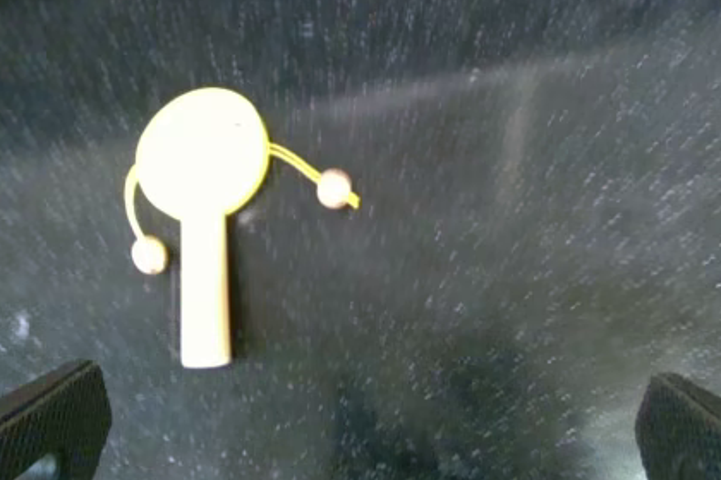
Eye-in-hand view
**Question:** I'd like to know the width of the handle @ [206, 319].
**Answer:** 1.5cm.

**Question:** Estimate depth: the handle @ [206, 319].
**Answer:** 17.8cm.

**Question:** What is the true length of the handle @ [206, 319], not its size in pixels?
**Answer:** 5.0cm.

